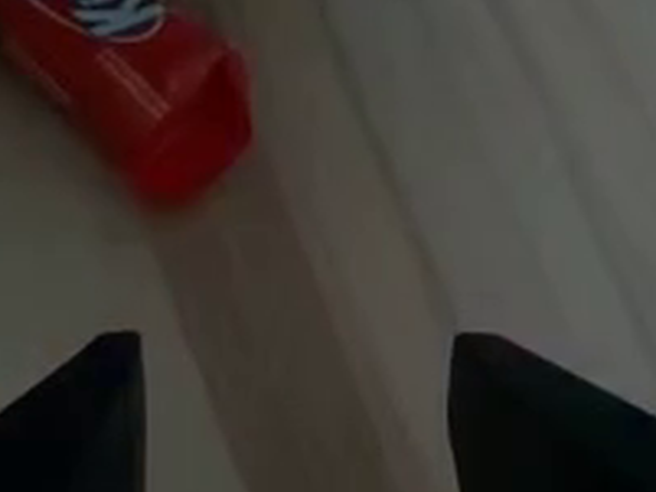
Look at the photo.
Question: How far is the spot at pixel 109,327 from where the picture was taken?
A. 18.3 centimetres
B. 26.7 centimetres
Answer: A.

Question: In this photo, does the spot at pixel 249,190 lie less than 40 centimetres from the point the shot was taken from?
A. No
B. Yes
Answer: B.

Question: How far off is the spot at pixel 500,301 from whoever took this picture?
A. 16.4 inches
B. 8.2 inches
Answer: B.

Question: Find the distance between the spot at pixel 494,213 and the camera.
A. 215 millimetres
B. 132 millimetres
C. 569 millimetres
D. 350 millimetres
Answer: A.

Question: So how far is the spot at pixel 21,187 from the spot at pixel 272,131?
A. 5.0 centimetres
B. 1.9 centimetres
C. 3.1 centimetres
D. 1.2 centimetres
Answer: A.

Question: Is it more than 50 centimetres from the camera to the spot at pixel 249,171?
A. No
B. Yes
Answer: A.

